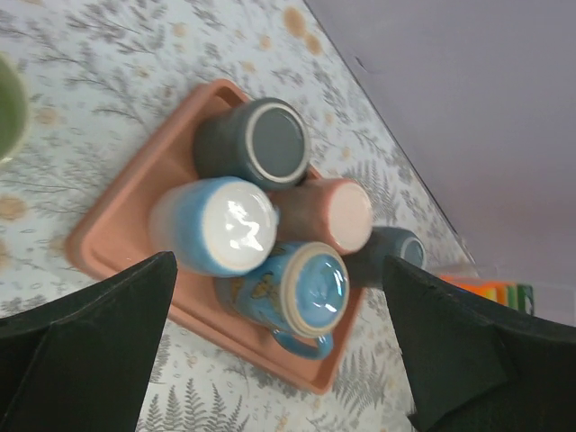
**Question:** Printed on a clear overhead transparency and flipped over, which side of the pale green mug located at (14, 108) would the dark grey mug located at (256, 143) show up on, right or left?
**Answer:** left

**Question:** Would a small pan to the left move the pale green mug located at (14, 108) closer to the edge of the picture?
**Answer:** no

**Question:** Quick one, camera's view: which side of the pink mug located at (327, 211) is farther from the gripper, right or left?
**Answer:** right

